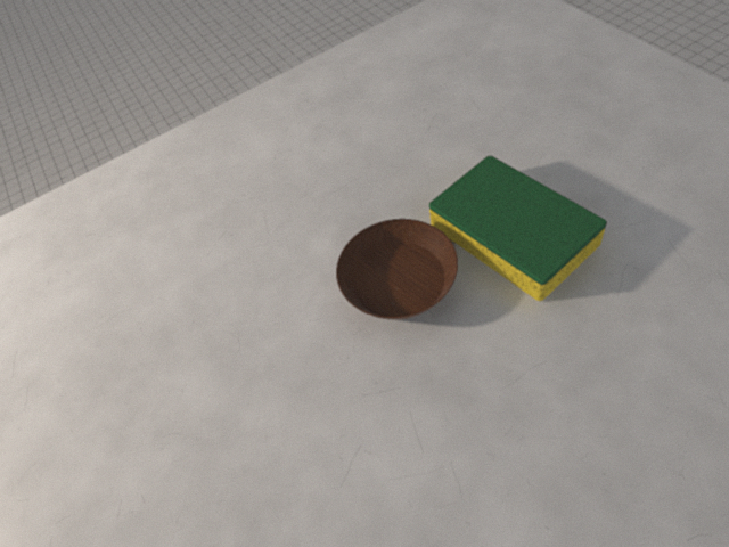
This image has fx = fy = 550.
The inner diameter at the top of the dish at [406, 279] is 9.1 centimetres.
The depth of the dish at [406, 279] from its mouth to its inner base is 1.9 centimetres.
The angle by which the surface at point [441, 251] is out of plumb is 30 deg.
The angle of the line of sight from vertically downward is 37 deg.
